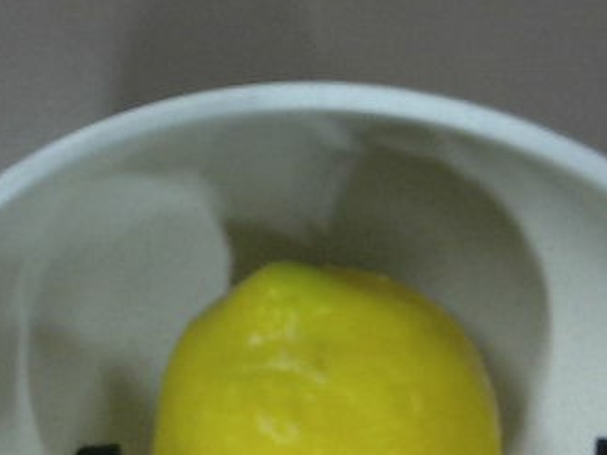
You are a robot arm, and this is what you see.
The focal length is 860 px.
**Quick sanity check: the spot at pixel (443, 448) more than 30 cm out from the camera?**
no

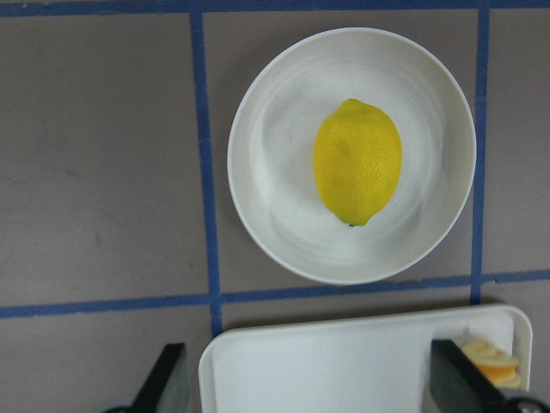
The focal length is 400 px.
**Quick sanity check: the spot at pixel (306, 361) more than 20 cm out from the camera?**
yes

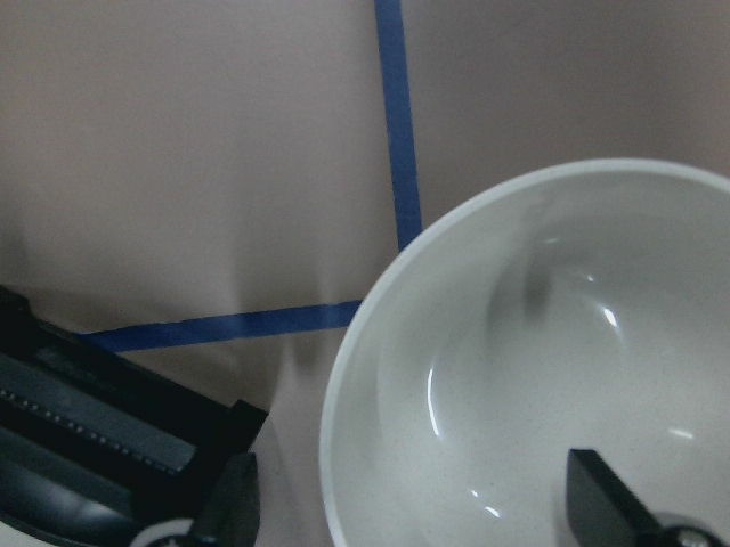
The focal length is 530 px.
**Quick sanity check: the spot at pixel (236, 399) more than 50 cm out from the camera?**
no

